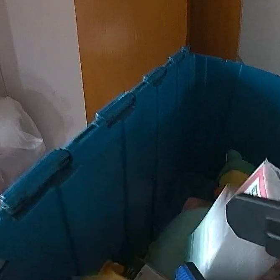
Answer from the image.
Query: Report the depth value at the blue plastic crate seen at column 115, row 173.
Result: approximately 25.3 centimeters
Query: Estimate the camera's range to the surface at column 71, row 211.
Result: approximately 19.1 centimeters
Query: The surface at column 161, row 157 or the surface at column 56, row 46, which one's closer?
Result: the surface at column 161, row 157
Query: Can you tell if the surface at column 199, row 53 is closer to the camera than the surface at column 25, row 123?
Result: yes
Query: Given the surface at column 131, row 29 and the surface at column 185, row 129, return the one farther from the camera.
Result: the surface at column 131, row 29
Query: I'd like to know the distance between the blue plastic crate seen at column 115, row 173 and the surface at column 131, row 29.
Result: approximately 48.3 centimeters
